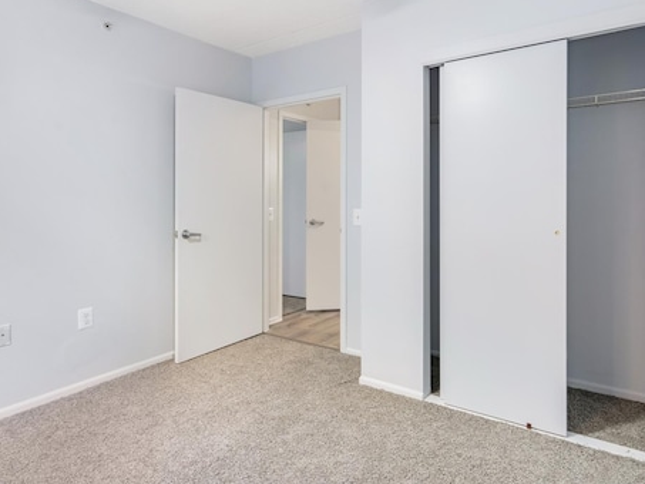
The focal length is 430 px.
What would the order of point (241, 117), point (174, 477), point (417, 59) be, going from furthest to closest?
point (241, 117) → point (417, 59) → point (174, 477)

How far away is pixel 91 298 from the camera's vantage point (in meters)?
2.82

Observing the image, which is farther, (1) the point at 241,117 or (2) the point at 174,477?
(1) the point at 241,117

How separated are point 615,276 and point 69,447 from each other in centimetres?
304

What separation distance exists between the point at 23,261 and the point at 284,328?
216 centimetres

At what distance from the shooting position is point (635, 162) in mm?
2353

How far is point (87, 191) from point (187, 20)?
1347mm

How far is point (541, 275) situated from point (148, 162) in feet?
8.51

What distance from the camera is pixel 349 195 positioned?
3230mm

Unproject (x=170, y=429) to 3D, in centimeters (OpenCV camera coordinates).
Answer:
(-77, 95, 227)

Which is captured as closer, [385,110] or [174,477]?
[174,477]

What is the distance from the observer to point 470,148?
7.38 ft

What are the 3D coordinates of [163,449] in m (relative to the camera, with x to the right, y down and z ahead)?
(-0.74, 0.96, 2.10)

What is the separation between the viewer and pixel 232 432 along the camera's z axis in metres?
2.23

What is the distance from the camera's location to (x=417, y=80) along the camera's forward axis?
7.82 ft

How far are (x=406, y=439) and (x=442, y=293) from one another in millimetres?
774

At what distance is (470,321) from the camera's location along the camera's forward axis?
2330mm

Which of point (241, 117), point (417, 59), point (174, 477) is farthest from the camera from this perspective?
point (241, 117)

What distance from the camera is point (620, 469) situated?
1847mm

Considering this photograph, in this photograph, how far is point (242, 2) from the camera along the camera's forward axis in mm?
2638

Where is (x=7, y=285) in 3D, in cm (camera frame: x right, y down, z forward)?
(-171, 23, 243)

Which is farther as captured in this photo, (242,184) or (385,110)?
(242,184)

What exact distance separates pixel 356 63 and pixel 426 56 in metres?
0.88
